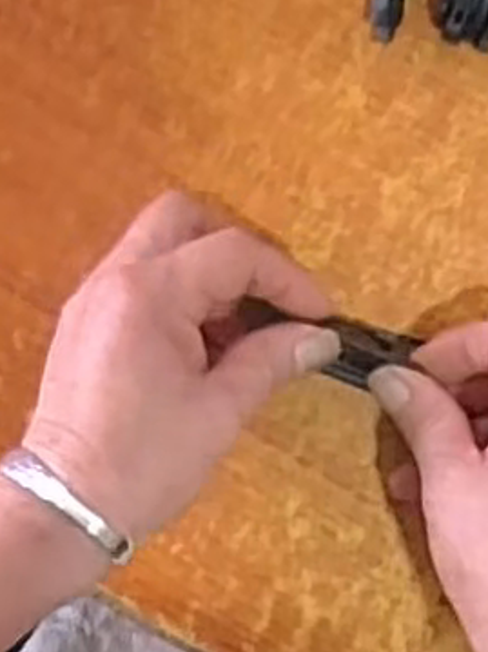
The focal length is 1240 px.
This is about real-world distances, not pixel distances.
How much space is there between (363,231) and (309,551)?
5.01 inches

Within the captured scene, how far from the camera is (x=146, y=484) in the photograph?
0.398 m

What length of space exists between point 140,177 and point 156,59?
0.045m

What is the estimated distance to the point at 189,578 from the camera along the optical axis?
19.42 inches

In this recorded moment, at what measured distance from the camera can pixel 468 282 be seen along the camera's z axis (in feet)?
1.554

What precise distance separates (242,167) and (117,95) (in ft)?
0.181

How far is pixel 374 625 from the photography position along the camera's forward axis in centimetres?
49.0

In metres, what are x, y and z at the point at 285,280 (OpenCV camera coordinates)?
(0.015, -0.016, 0.436)

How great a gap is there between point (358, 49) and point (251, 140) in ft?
0.175

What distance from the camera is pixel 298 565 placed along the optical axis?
0.491 meters

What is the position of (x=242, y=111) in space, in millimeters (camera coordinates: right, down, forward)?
(0, -82, 476)

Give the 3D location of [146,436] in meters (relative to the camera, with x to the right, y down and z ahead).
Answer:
(-0.031, 0.035, 0.397)

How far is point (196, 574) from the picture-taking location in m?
0.493

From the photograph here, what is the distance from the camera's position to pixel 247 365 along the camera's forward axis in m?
0.428

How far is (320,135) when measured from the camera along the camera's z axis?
0.475m

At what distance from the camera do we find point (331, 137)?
1.555 feet

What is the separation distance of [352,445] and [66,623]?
0.213m
